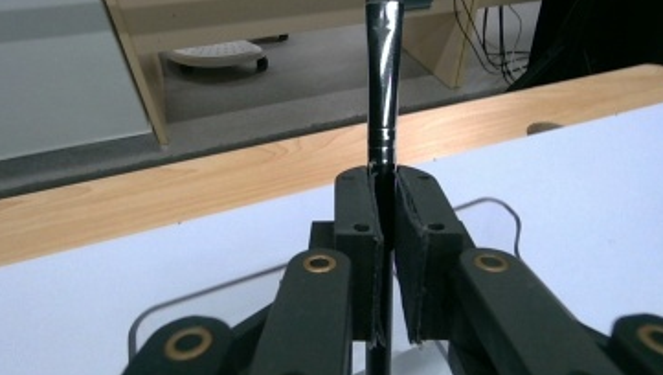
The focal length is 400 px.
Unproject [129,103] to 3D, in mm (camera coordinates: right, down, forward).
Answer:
(-623, -259, 1237)

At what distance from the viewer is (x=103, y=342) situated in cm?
21.6

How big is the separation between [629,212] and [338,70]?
1.61 meters

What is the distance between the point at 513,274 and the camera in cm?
6.6

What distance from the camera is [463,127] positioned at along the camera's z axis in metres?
0.39

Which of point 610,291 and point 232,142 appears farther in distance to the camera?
point 232,142

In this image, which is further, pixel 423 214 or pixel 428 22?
pixel 428 22

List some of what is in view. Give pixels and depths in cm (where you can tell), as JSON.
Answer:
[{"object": "white desk", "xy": [614, 170], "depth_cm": 31.3}, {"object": "makeup brush", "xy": [384, 68], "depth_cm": 9.6}, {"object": "clear container", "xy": [493, 210]}]

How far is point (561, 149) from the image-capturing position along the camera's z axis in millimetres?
333

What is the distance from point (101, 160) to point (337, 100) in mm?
862

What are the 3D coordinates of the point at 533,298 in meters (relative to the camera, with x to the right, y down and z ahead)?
(0.031, 0.017, 0.061)

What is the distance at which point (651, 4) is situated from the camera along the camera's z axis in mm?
1062

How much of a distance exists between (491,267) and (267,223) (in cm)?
22.1

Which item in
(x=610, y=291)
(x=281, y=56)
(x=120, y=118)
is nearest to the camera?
(x=610, y=291)

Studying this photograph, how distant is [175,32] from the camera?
1177 mm

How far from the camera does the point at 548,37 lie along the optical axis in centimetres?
128.0

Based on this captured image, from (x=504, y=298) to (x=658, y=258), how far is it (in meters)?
0.26

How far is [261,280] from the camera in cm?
24.3
